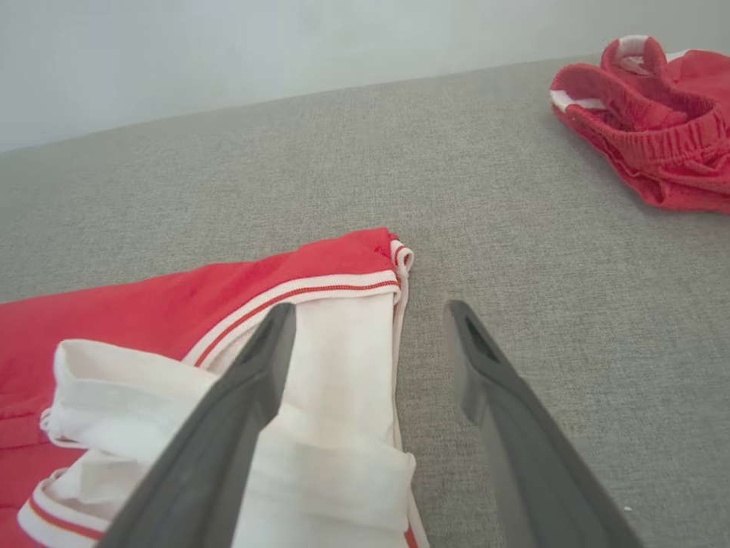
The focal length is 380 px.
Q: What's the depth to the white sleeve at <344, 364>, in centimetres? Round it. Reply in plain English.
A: Its depth is about 15 cm.
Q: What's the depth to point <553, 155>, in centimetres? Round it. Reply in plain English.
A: Its depth is about 24 cm.
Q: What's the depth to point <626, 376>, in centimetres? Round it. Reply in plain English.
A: Its depth is about 15 cm.
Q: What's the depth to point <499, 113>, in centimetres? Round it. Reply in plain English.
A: Its depth is about 29 cm.
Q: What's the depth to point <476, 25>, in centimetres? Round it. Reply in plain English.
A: Its depth is about 46 cm.
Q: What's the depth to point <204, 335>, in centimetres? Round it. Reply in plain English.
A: Its depth is about 17 cm.
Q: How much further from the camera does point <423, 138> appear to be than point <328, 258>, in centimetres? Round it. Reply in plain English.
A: Just about 9 cm.
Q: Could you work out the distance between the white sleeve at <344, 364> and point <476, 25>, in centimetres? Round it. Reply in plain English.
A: Roughly 47 cm in a straight line.
